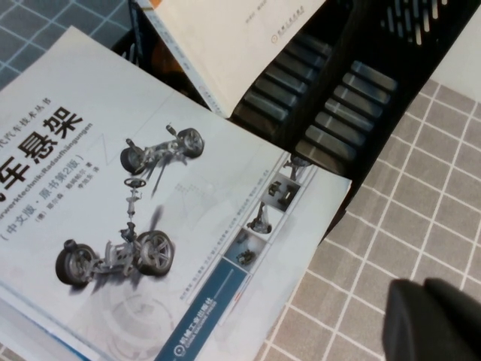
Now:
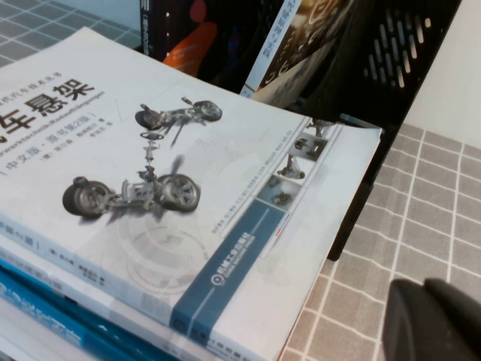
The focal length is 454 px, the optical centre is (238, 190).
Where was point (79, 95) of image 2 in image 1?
[68, 130]
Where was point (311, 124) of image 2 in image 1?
[288, 162]
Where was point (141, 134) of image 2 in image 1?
[125, 181]
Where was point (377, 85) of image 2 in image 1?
[394, 37]
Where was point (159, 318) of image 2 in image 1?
out of view
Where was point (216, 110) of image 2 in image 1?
[198, 142]
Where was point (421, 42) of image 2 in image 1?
[444, 4]
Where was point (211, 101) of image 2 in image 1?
[195, 128]
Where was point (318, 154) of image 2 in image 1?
[288, 203]
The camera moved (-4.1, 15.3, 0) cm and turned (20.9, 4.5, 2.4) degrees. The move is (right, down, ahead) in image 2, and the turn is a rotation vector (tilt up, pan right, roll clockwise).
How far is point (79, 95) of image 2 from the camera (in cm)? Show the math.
Match in image 1: (68, 130)
Lens distortion: small
With the camera's turn undone = (68, 130) rotated by (-20.9, -4.5, -2.4) degrees = (22, 307)
Disparity in y = 307 - 95 = 212 px
Pixels from centre = 307 - 190 = 117 px
Depth = (focal length · move down - pixels from centre · move ahead) / disparity = (454 · 15.3 - 117 · 0) / 212 = (6946.2 - 0) / 212 = 6946.2 / 212 = 32.8 cm
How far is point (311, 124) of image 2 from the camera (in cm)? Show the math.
Match in image 1: (288, 162)
Lens distortion: small
With the camera's turn undone = (288, 162) rotated by (-20.9, -4.5, -2.4) degrees = (256, 330)
Disparity in y = 330 - 124 = 206 px
Pixels from centre = 330 - 190 = 140 px
Depth = (focal length · move down - pixels from centre · move ahead) / disparity = (454 · 15.3 - 140 · 0) / 206 = (6946.2 - 0) / 206 = 6946.2 / 206 = 33.7 cm
